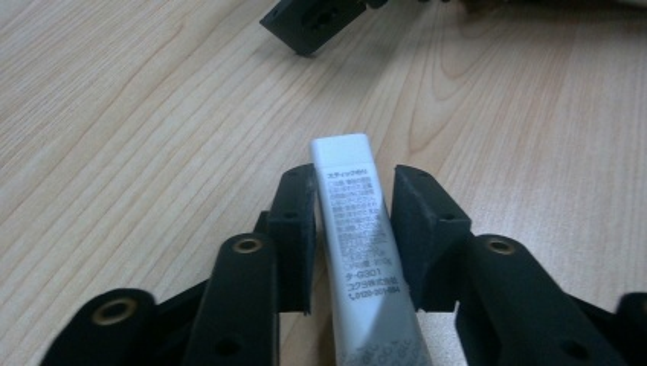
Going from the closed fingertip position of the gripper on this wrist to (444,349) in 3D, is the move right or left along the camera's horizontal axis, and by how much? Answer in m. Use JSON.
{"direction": "right", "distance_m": 0.026}

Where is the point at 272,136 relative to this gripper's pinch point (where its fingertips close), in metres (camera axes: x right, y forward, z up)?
(-0.030, 0.019, 0.026)

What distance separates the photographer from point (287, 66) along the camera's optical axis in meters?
0.151

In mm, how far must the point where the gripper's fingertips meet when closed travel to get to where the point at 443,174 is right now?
39

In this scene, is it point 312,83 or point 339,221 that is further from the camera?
point 312,83

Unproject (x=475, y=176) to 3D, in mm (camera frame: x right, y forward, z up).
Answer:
(57, 125, 3)

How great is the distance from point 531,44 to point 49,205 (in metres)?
0.217

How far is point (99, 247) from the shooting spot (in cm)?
11.2

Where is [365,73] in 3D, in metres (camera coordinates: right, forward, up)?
(0.019, 0.149, 0.049)

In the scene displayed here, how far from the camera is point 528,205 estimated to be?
0.390 feet

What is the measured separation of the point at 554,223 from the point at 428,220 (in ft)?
0.240

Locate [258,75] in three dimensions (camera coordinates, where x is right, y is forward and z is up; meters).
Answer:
(-0.029, 0.149, 0.049)

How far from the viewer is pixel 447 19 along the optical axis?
0.167m

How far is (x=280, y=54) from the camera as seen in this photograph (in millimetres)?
155

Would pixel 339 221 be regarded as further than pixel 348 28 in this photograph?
No

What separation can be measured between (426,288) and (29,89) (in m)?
0.180

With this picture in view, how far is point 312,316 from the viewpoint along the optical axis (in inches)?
3.98

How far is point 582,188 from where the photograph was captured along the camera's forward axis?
0.400 feet

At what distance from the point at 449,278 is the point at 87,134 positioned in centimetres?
14.4

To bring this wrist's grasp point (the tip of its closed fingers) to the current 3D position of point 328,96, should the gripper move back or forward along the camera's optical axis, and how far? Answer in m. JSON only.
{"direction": "forward", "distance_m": 0.029}

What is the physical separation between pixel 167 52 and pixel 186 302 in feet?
0.437

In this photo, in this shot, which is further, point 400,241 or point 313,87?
point 313,87

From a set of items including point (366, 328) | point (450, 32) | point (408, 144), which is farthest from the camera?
point (450, 32)

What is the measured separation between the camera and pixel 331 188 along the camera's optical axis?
0.095 m

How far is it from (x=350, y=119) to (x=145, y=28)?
0.115 meters

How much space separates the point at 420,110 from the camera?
0.139 metres

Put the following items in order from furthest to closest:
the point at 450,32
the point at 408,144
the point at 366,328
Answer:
the point at 450,32 → the point at 408,144 → the point at 366,328
